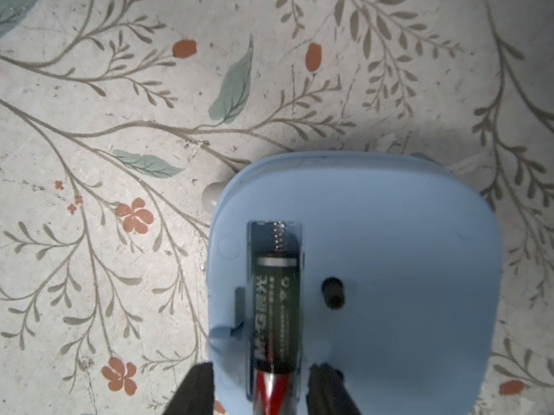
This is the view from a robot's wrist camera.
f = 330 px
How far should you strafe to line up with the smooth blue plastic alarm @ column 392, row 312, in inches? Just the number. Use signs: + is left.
-1.5
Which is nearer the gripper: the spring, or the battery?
battery
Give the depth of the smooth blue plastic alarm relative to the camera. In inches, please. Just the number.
3.9
